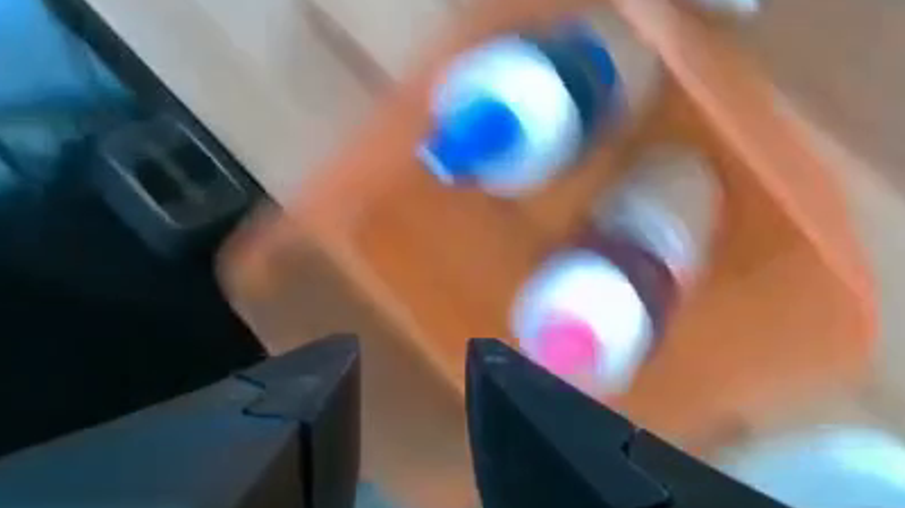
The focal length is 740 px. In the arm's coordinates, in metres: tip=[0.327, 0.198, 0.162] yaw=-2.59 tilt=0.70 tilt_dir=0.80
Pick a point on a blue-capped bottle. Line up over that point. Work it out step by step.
Blue-capped bottle: pixel (527, 94)
Spot straight below the gripper: (734, 90)
Gap right in the picture ≈ -0.024 m
Gap up in the picture ≈ 0.016 m
Picture right, in the arm's axes = (cos(yaw), sin(yaw)) = (cos(-2.59), sin(-2.59)) = (-0.852, -0.524)
Picture up, in the arm's axes = (-sin(yaw), cos(yaw)) = (0.524, -0.852)
Move = gap right × picture right + gap up × picture up = -0.024 × (-0.852, -0.524) + 0.016 × (0.524, -0.852) = (0.029, -0.001) m
New position = tip + move = (0.327, 0.198) + (0.029, -0.001) = (0.356, 0.197) m
Distance to move = √(0.029² + (-0.001)²) = 0.029 m
Lined up before the move (within 0.02 m)? 0.029 ≥ 0.02, so no
